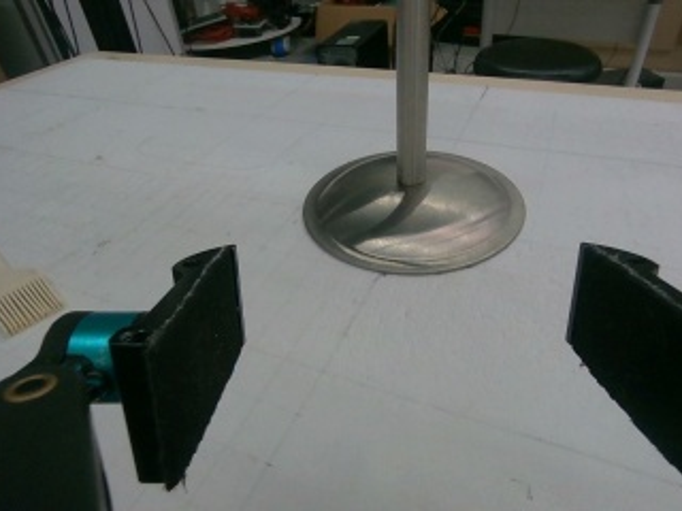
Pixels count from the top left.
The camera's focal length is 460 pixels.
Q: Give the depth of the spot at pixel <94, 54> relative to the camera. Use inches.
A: about 28.3 in
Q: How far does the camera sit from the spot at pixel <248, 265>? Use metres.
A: about 0.280 m
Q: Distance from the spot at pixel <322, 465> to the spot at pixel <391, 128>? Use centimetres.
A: about 30.8 cm
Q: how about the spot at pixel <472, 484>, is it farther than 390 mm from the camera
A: no
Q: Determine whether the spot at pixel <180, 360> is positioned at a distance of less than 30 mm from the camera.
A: no
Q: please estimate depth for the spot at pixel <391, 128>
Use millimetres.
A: about 412 mm
